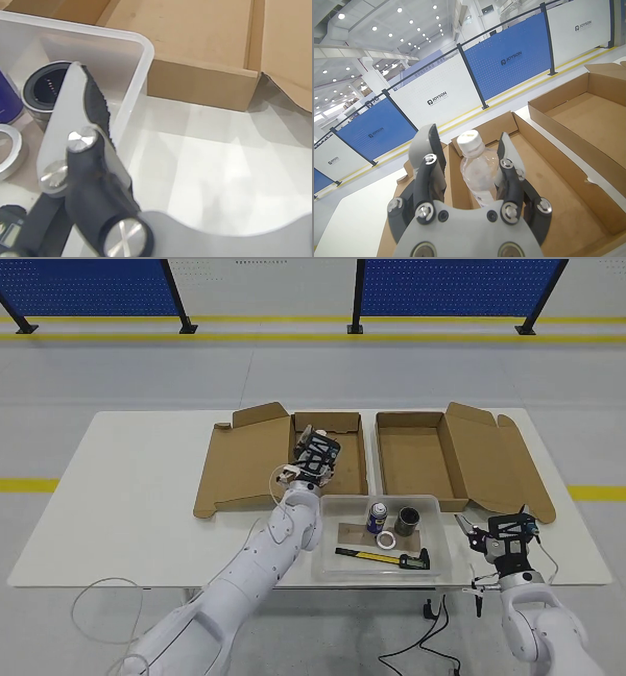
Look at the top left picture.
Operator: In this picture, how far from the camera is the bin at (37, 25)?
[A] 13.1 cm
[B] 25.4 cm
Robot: B
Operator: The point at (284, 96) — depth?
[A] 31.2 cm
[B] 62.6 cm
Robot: A
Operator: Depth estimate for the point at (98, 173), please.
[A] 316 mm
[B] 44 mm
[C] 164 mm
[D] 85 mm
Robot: D
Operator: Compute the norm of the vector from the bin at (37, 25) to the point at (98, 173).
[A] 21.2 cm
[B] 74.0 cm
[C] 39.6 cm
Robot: A
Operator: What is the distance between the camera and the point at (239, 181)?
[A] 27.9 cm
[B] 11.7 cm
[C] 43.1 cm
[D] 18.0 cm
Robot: A
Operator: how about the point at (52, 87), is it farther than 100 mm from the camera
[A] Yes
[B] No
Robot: A
